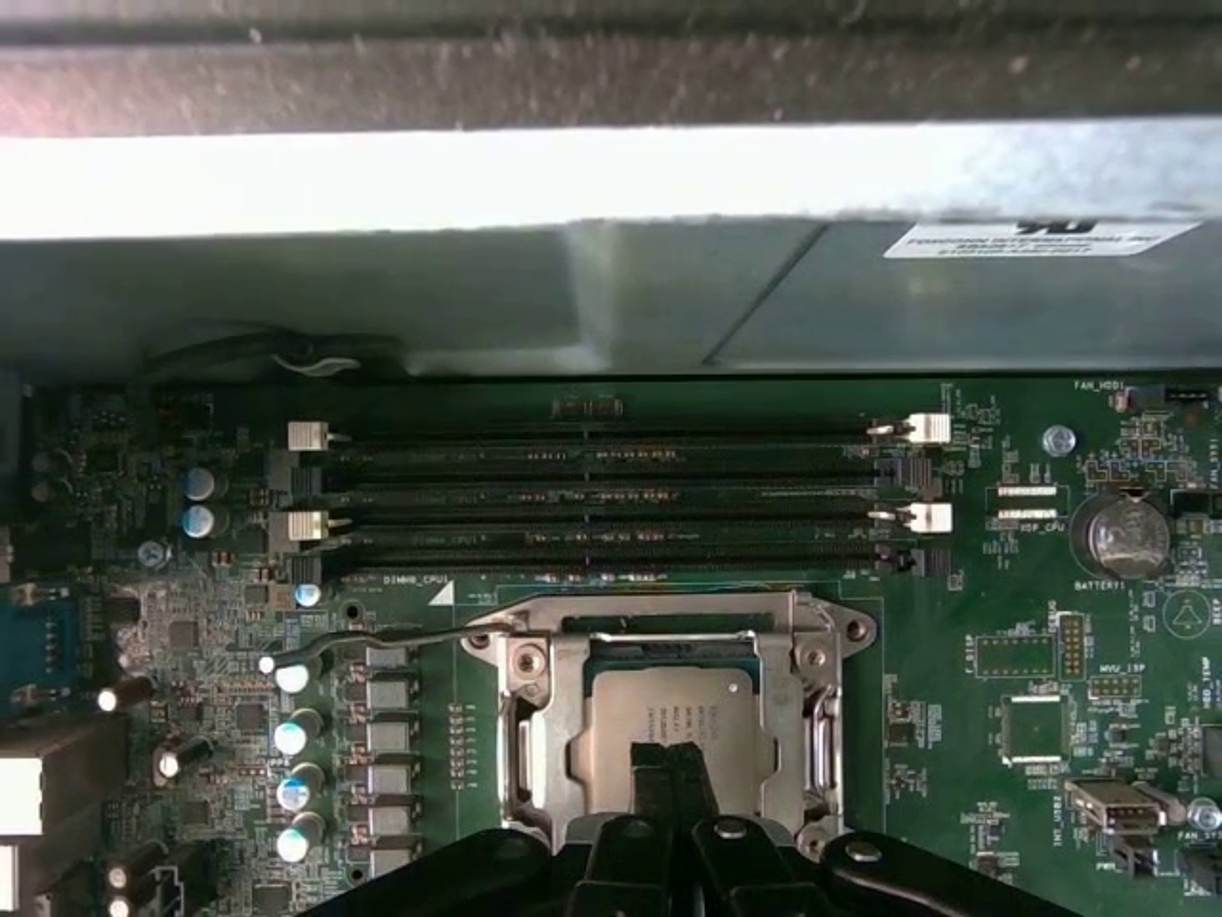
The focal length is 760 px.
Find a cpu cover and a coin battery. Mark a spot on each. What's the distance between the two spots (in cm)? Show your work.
Cpu cover: at (520, 734), depth ≈ 18.4 cm
Coin battery: at (1121, 537), depth ≈ 18.3 cm
Offset across the image ≈ 15.5 cm
Depth offset = 18.4 − 18.3 = 0.1 cm
Total distance = √(offset across the image² + depth offset²) = √(15.5² + 0.1²) = 15.5 cm
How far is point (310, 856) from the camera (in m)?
0.188
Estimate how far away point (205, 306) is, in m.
0.131
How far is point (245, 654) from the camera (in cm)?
18.9
